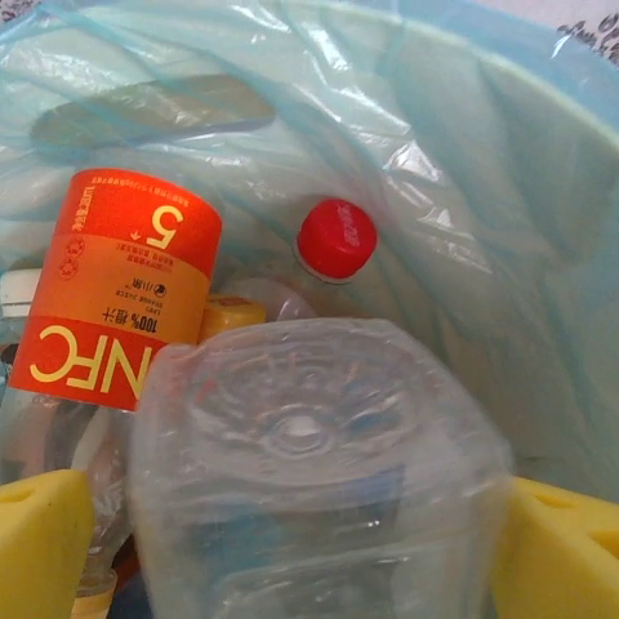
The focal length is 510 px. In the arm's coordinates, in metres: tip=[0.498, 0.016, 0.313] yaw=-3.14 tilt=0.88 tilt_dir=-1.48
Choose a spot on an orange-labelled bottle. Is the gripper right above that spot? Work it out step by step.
Orange-labelled bottle: at (120, 290)
Where the gripper would land: (284, 498)
Error right in the picture ≈ -0.054 m
Error up in the picture ≈ 0.063 m
Picture right, in the arm's axes = (cos(yaw), sin(yaw)) = (cos(-3.14), sin(-3.14)) = (-1.000, -0.002)
Picture up, in the arm's axes = (-sin(yaw), cos(yaw)) = (0.002, -1.000)
Move = error right × picture right + error up × picture up = -0.054 × (-1.000, -0.002) + 0.063 × (0.002, -1.000) = (0.054, -0.063) m
Target = tip + move = (0.498, 0.016) + (0.054, -0.063) = (0.552, -0.047) m
Length of the move = √(0.054² + (-0.063)²) = 0.083 m
Lined up (within 0.02 m)? 0.083 ≥ 0.02, so no
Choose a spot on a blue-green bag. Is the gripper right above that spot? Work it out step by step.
Blue-green bag: at (547, 218)
Where the gripper would land: (284, 498)
Error right in the picture ≈ 0.068 m
Error up in the picture ≈ 0.073 m
Picture right, in the arm's axes = (cos(yaw), sin(yaw)) = (cos(-3.14), sin(-3.14)) = (-1.000, -0.002)
Picture up, in the arm's axes = (-sin(yaw), cos(yaw)) = (0.002, -1.000)
Move = error right × picture right + error up × picture up = 0.068 × (-1.000, -0.002) + 0.073 × (0.002, -1.000) = (-0.068, -0.073) m
Target = tip + move = (0.498, 0.016) + (-0.068, -0.073) = (0.430, -0.057) m
Length of the move = √((-0.068)² + (-0.073)²) = 0.100 m
Lined up (within 0.02 m)? 0.100 ≥ 0.02, so no
